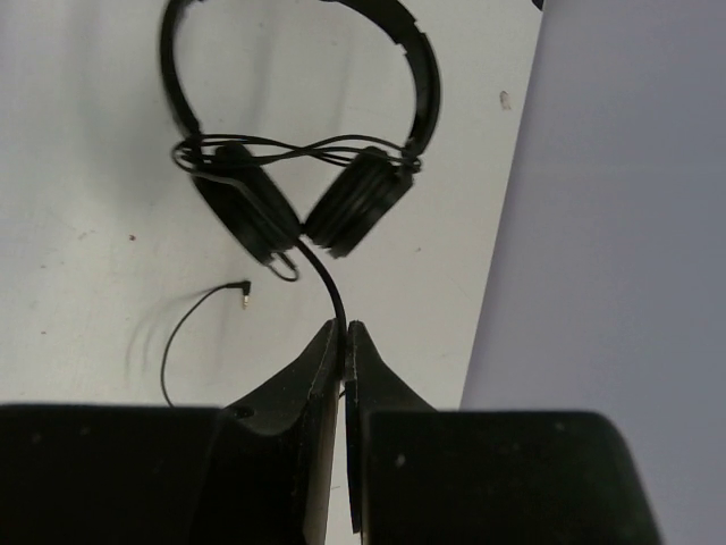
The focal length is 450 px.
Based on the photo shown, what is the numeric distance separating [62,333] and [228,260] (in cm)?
14.3

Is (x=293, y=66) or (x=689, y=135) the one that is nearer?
(x=293, y=66)

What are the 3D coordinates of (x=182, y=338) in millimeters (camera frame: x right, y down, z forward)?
(-163, 54, 399)

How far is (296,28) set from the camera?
1.371 ft

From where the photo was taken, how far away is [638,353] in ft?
1.773

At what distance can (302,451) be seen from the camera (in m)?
0.047

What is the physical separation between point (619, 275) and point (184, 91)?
539 mm

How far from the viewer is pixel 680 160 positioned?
1.736 ft

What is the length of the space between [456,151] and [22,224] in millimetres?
484

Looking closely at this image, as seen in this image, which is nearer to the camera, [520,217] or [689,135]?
[689,135]

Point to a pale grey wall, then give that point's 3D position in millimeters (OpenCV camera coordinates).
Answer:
[614, 227], at (329, -68, 578)

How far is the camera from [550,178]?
64.9 centimetres

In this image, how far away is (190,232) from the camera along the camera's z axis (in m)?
0.387

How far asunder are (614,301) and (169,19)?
0.573 metres

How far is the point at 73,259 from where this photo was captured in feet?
1.095

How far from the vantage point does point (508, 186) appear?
2.280ft

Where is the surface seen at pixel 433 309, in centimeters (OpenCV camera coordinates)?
(9.9, 4.2, 62.2)

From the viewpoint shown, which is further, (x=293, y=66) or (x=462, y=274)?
(x=462, y=274)
